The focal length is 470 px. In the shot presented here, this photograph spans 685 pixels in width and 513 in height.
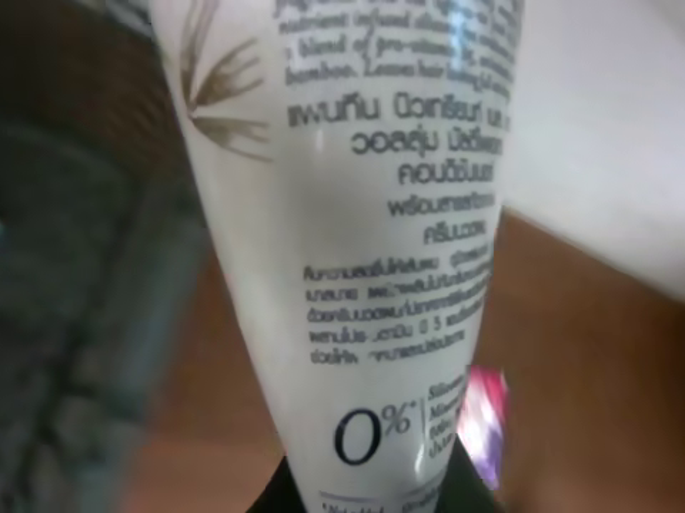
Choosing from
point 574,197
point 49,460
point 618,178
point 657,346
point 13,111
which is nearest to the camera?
point 49,460

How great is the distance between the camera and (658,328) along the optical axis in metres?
0.901

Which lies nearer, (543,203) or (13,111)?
(13,111)

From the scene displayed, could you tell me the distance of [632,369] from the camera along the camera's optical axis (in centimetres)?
82.3

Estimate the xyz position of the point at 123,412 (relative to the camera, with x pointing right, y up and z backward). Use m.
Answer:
(-0.202, -0.145, -0.447)

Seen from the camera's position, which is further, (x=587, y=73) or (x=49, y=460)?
(x=587, y=73)

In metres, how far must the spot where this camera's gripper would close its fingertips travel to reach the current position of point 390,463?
0.036

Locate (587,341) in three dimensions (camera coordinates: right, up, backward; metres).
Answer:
(0.434, -0.151, -0.784)

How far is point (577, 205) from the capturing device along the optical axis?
728 mm

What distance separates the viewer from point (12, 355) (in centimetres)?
40.8

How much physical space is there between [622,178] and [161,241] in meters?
0.622

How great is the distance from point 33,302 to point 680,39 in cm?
65.8

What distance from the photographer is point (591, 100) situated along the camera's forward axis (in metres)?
0.525

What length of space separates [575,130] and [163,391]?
57.2 cm

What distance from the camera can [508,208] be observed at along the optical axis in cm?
77.5

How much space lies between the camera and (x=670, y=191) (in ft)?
2.119

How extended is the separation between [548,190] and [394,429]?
0.730 meters

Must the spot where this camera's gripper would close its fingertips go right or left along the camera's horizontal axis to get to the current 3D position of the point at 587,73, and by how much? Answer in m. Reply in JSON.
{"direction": "right", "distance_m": 0.266}

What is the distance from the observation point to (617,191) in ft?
2.204

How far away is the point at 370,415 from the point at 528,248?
783 millimetres

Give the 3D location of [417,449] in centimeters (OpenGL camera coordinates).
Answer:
(1.0, -2.5, -6.0)

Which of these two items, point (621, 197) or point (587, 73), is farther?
point (621, 197)

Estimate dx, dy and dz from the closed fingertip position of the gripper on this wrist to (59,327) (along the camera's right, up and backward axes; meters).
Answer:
(-0.256, -0.028, -0.333)

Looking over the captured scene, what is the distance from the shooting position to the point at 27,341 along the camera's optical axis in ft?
1.364

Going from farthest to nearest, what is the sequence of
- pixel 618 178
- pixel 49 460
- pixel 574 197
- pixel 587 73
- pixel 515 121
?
pixel 574 197, pixel 618 178, pixel 515 121, pixel 587 73, pixel 49 460

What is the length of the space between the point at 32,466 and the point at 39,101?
1.100 ft

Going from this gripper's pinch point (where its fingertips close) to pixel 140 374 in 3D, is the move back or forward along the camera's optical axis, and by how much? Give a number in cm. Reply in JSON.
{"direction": "forward", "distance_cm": 36.7}
